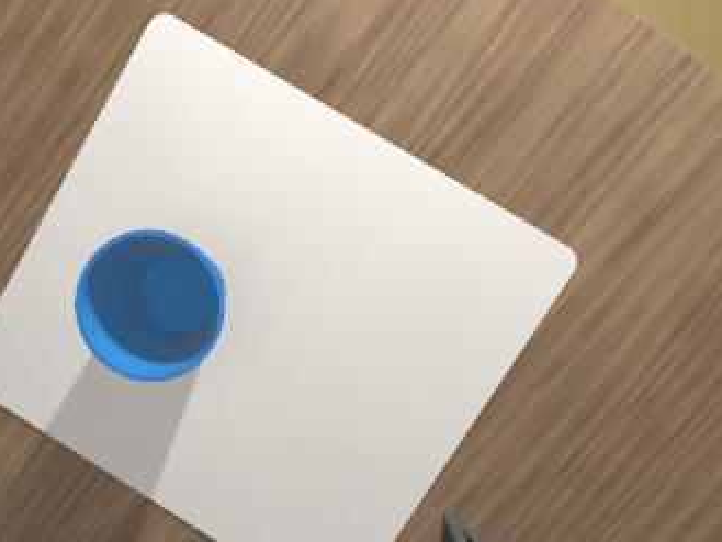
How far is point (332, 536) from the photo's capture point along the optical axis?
1.661ft

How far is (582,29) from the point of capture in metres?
0.496

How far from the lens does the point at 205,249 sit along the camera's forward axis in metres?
0.491

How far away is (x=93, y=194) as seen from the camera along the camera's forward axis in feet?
1.592

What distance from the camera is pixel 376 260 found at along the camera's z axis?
49.7 cm

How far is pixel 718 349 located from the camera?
1.680 feet
